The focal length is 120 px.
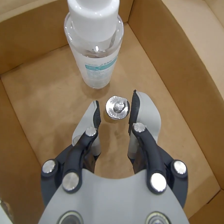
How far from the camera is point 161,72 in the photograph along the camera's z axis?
167mm

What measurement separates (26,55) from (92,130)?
13.9 centimetres

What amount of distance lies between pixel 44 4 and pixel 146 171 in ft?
0.53

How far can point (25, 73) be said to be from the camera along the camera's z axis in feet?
0.51

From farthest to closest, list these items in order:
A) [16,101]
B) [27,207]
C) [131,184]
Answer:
1. [16,101]
2. [27,207]
3. [131,184]

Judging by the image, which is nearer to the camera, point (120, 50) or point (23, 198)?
point (23, 198)

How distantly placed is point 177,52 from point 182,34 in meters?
0.02

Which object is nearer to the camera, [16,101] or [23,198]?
[23,198]

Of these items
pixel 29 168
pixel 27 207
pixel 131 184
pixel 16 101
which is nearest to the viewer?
pixel 131 184

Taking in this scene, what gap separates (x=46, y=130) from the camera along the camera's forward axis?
154 mm

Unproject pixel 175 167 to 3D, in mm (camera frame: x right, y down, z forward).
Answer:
(38, 33, 69)

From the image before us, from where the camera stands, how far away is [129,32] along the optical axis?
0.567 feet

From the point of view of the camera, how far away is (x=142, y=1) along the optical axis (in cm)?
12.7

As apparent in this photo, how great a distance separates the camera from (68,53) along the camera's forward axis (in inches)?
6.41

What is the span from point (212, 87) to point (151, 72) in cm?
8.4

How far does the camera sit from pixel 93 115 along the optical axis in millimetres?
107

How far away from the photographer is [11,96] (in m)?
0.15

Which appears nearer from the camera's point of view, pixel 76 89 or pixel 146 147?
pixel 146 147

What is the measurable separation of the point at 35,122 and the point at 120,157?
119 mm

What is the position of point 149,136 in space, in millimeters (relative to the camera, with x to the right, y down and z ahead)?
(26, 18, 82)

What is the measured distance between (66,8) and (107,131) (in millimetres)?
151

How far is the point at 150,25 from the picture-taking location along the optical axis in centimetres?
13.9

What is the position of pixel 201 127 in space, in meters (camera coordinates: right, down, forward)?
(0.123, 0.022, 0.152)
